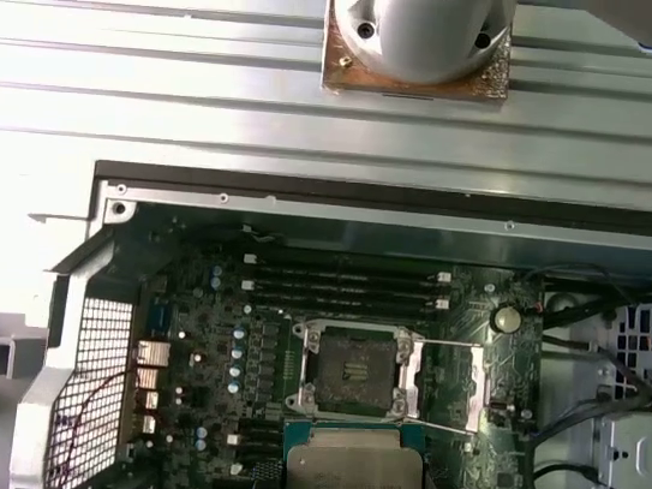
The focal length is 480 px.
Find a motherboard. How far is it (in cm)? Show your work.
Location: (282, 335)
Endpoints: (159, 377), (535, 406)
Size in pixels = √((535 - 159)² + (406 - 377)²) = 377 px
True size ≈ 28.7 cm
Depth = focal length × true size / size in pixels = 480 × 28.7 / 377 = 36.5 cm
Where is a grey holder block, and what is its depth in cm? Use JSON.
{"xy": [16, 357], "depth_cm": 35.0}
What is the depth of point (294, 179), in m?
0.228
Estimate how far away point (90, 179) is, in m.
0.228
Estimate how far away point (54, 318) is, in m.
0.239
